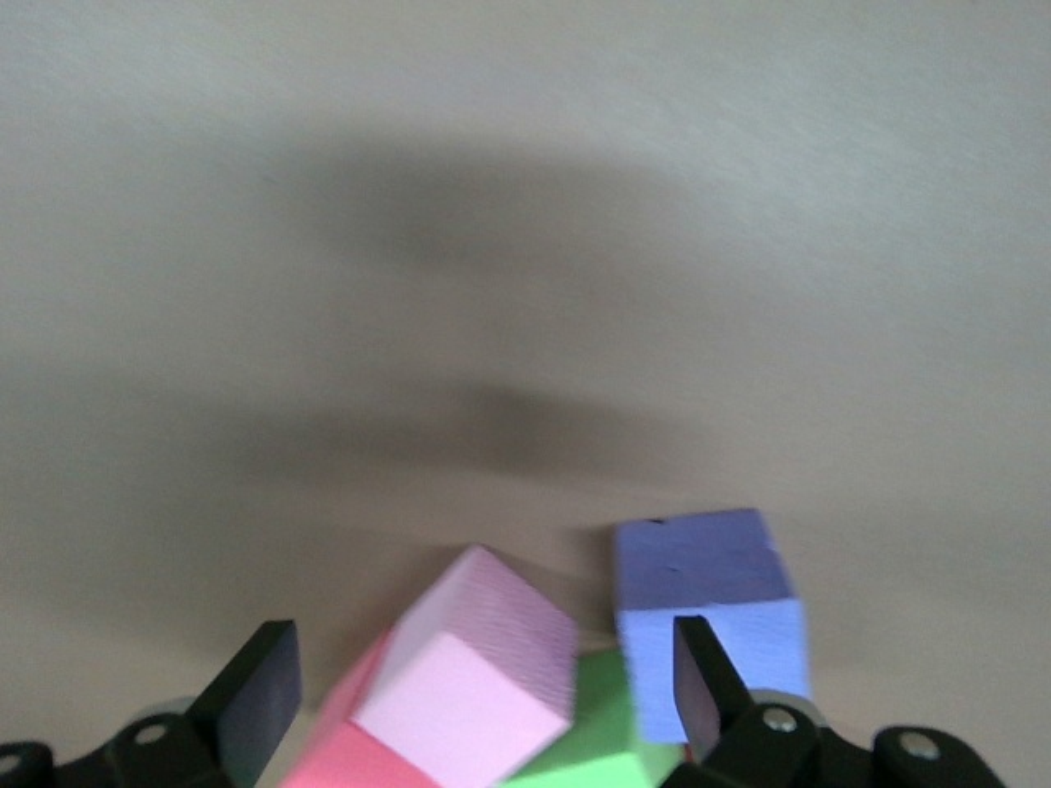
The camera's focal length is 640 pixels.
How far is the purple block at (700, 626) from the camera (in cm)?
21.4
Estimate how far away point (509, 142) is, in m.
0.224
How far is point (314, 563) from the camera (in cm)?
29.3
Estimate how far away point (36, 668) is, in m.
0.339
